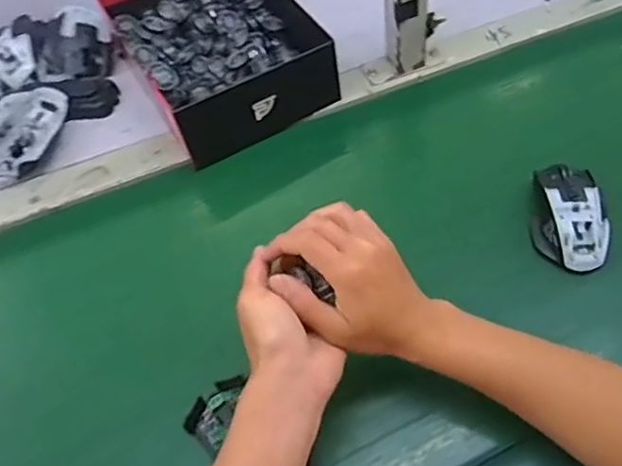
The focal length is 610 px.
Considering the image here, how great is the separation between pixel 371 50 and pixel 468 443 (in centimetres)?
58.9

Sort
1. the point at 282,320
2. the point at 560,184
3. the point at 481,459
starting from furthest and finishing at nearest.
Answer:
the point at 560,184
the point at 481,459
the point at 282,320

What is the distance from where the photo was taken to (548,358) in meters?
0.45

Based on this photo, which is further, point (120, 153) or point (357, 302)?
point (120, 153)

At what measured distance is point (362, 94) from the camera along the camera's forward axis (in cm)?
70.9

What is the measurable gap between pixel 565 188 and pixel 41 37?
0.61 m

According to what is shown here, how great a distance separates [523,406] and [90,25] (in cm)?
64.6

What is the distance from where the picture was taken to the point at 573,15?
0.74 metres

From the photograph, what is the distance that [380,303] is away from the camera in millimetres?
443

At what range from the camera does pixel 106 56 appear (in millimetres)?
763

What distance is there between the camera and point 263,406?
42.1cm

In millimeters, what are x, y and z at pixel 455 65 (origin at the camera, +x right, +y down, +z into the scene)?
(179, -207, 725)

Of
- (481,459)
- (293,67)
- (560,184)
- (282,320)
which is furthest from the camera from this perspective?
(293,67)

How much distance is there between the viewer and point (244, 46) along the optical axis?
2.382 feet

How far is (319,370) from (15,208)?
401 mm

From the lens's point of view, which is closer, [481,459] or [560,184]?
[481,459]

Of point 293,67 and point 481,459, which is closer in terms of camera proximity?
point 481,459

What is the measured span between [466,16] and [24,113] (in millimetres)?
546

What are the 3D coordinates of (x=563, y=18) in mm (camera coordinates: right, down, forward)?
(329, -279, 739)

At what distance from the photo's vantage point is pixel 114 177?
0.68 metres

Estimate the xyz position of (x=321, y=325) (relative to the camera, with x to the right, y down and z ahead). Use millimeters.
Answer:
(10, 65, 451)

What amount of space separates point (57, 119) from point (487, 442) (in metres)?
0.56

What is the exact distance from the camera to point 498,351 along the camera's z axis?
458 millimetres
